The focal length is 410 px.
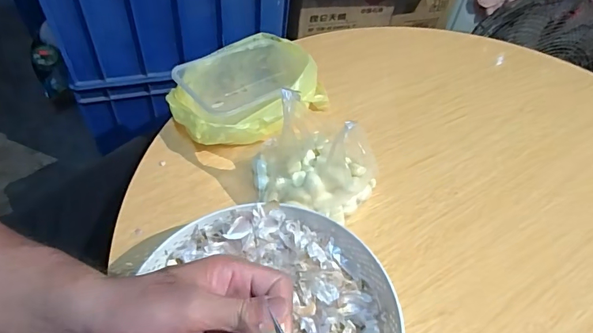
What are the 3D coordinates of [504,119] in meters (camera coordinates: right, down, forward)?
(0.337, -0.076, 0.652)

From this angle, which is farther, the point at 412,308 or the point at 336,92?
the point at 336,92

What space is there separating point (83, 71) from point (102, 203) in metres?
0.479

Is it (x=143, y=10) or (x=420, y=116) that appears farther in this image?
(x=143, y=10)

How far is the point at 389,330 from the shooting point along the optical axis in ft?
1.255

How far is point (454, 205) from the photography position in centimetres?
52.5

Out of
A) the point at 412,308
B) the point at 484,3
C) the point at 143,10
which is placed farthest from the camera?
the point at 484,3

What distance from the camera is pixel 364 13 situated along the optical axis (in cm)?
105.5

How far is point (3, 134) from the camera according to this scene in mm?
1238

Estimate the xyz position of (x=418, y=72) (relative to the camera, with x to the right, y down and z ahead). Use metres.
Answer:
(0.220, -0.169, 0.732)

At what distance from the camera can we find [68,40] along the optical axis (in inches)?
32.84

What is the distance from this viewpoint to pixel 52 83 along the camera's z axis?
3.933 ft

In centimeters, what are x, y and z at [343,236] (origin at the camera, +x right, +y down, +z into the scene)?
(4.9, 7.1, 42.4)

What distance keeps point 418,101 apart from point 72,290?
21.92 inches

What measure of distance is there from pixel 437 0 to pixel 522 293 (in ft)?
3.088

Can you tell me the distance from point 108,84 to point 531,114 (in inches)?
33.07

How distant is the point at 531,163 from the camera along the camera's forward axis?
58.4cm

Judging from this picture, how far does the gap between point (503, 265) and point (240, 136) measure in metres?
0.359

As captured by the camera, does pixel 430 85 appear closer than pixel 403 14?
Yes

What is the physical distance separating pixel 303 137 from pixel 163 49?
56.3 centimetres

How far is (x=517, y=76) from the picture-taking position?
0.746 metres

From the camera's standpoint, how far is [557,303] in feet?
1.445

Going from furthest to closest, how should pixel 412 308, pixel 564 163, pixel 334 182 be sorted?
pixel 564 163 → pixel 334 182 → pixel 412 308
